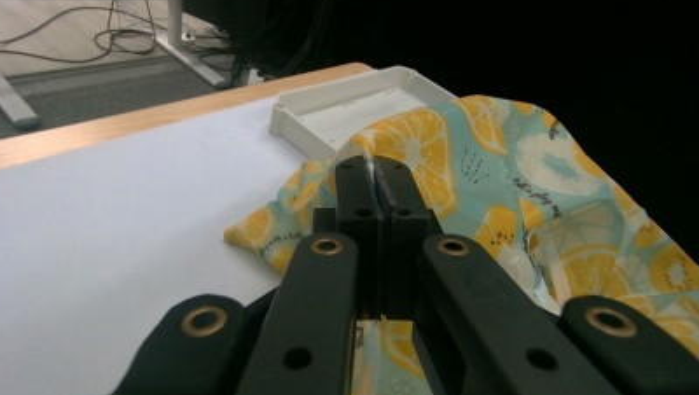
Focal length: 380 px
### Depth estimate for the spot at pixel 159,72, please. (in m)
The camera is 1.69 meters from the spot at pixel 159,72.

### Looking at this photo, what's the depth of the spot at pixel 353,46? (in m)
Close to 1.65 meters.

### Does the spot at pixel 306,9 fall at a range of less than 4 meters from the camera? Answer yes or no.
Yes.

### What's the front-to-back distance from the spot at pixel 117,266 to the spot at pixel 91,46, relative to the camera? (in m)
About 1.41 meters.

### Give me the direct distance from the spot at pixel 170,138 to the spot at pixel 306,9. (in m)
Around 1.46 meters, point to point.

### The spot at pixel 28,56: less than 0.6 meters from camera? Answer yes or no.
No.

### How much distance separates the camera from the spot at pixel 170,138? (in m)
About 0.39 meters from the camera.

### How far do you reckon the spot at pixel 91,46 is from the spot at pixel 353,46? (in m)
roughly 1.18 meters

